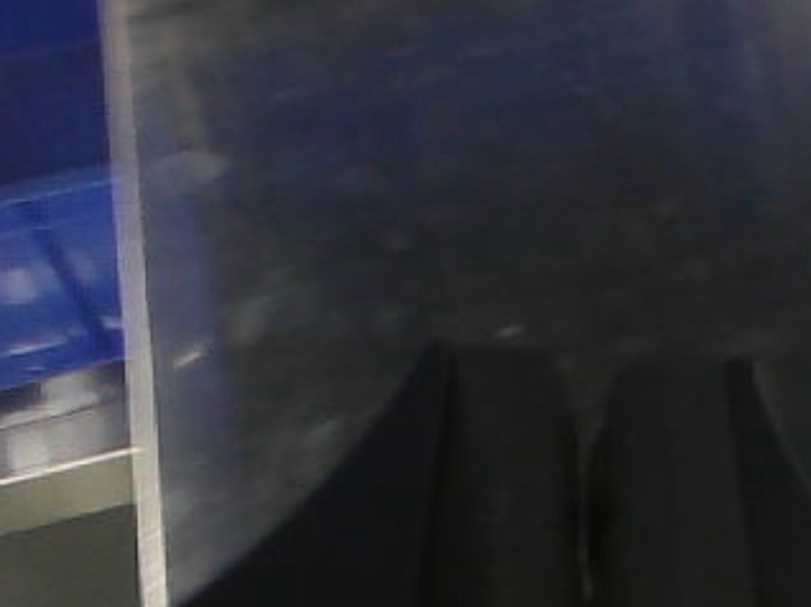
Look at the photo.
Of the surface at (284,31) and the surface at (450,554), the surface at (284,31) is lower.
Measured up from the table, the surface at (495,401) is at 7.2 inches.
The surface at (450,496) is 7.4 inches above the table.
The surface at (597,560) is 7.4 inches above the table.
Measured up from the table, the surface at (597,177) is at 0.0 inches.
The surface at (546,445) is 7.2 inches above the table.
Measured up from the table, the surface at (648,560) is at 7.4 inches.
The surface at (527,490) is 7.3 inches above the table.
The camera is 10.7 inches above the table.
